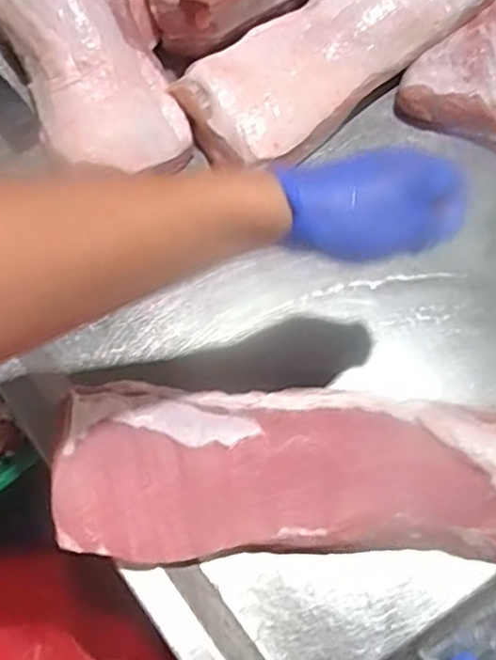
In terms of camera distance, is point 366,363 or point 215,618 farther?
point 366,363

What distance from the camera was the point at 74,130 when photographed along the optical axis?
0.633m

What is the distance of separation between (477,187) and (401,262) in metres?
0.113

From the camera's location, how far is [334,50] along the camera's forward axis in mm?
649

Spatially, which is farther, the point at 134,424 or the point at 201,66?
the point at 201,66

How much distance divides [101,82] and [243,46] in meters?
0.143

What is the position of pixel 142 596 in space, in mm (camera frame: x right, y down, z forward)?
(-79, 200, 527)

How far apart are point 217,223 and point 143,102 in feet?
1.141

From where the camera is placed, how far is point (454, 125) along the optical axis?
0.672 metres

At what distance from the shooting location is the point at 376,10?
2.138 feet

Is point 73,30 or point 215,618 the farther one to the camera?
point 73,30

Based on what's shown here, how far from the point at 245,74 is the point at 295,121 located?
68mm

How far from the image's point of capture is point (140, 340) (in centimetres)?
61.1

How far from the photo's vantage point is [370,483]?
20.67 inches

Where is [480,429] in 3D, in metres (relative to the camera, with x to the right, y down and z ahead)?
(0.179, 0.076, 0.527)

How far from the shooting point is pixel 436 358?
611 millimetres

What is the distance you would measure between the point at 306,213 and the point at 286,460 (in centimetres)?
22.7

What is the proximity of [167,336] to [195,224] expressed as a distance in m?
0.280

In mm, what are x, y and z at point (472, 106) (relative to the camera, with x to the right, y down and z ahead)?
(220, -219, 650)

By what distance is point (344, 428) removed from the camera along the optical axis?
1.756ft

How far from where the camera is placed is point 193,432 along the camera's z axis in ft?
1.729
